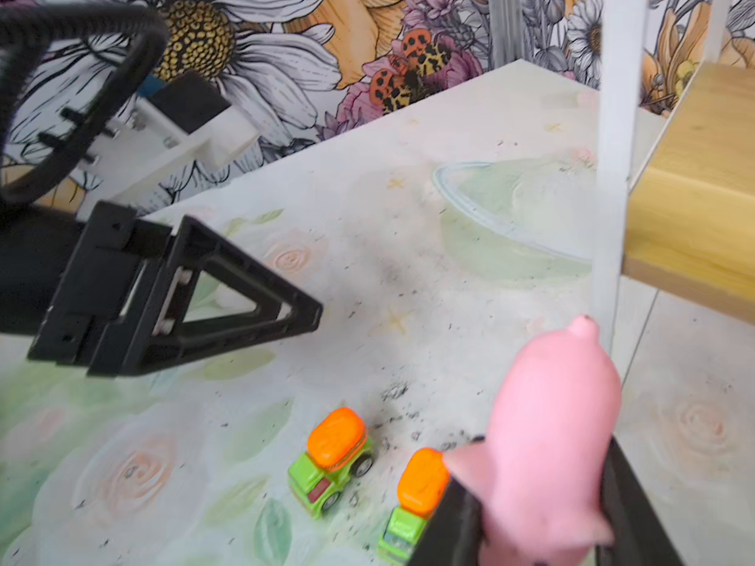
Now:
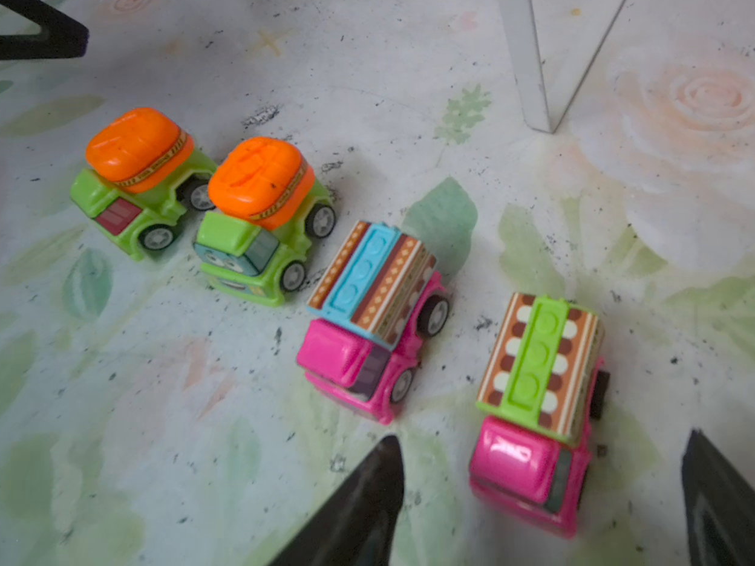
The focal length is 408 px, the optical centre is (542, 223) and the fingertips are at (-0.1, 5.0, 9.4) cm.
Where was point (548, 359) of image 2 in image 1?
out of view
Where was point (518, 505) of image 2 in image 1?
out of view
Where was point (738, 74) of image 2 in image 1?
[720, 406]
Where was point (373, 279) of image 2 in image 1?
out of view
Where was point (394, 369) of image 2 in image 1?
out of view
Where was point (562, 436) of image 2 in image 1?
out of view
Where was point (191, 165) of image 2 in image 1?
[363, 447]
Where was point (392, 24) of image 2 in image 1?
[486, 319]
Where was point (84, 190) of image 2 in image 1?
[304, 472]
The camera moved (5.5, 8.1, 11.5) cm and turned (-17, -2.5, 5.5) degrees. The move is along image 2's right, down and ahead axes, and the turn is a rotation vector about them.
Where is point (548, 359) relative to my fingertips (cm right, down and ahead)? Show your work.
In image 1: out of view, so can't triangulate
Depth ≈ 9.8 cm
Right of the camera ≈ 0.1 cm
Down from the camera ≈ 3.0 cm
From the fingertips = (right, down, depth) - fingertips = (0.1, 3.0, 9.8) - (-0.1, 5.0, 9.4) = (0.2, -2.0, 0.4) cm
Is that point where the fingertips would close? maybe
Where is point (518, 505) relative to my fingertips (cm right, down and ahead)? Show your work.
In image 1: out of view, so can't triangulate
Depth ≈ 9.9 cm
Right of the camera ≈ -0.6 cm
Down from the camera ≈ 6.4 cm
From the fingertips = (right, down, depth) - fingertips = (-0.6, 6.4, 9.9) - (-0.1, 5.0, 9.4) = (-0.5, 1.4, 0.5) cm
Is that point where the fingertips would close? maybe
